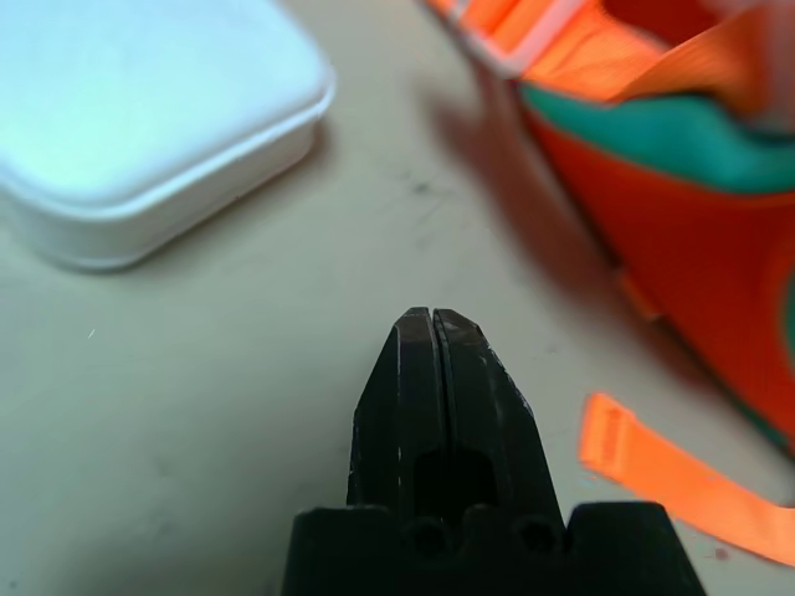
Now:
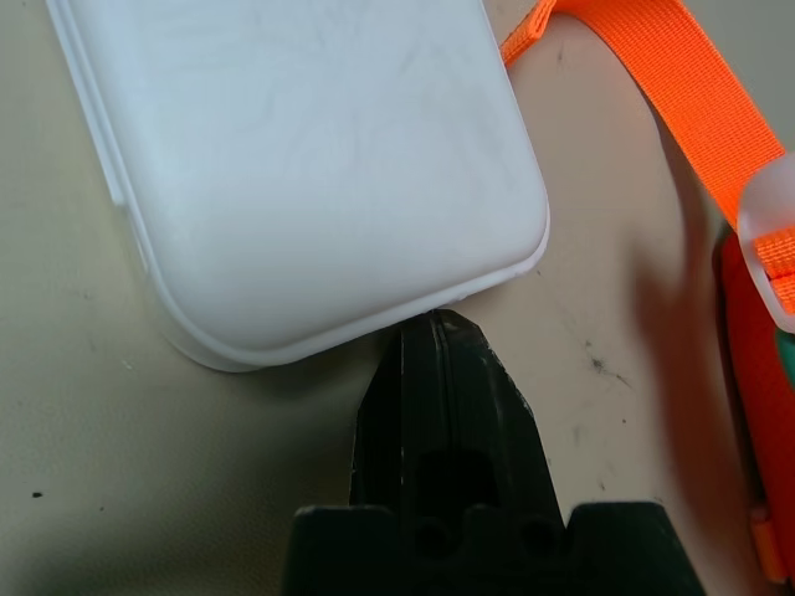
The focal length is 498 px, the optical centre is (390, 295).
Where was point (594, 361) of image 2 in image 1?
[418, 187]
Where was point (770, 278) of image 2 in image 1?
[491, 40]
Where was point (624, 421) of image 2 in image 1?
[464, 227]
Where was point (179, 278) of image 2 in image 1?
out of view
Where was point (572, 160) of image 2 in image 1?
[337, 35]
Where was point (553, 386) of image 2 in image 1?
[384, 214]
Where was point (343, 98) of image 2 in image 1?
out of view
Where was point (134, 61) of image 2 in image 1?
out of view
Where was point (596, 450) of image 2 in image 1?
[445, 253]
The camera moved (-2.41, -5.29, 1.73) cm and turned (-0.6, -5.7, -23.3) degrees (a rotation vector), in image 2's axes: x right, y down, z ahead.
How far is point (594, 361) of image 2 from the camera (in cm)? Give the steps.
Match in image 1: (418, 187)
Lens distortion: small
Without the rotation = (418, 187) rotated by (0.6, 5.7, 23.3) degrees = (509, 210)
Shift in y = 210 - 361 = -151 px
Pixels from centre = 210 - 295 = -85 px
Depth = (focal length × move down - pixels from centre × move ahead) / shift = (498 × (-5.29) - (-85) × 1.73) / (-151) = (-2634.42 - (-147.05)) / (-151) = -2487.37 / (-151) = 16.5 cm
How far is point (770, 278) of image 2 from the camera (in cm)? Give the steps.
Match in image 1: (491, 40)
Lens distortion: small
Without the rotation = (491, 40) rotated by (0.6, 5.7, 23.3) degrees = (642, 98)
Shift in y = 98 - 278 = -180 px
Pixels from centre = 98 - 295 = -197 px
Depth = (focal length × move down - pixels from centre × move ahead) / shift = (498 × (-5.29) - (-197) × 1.73) / (-180) = (-2634.42 - (-340.81)) / (-180) = -2293.61 / (-180) = 12.7 cm
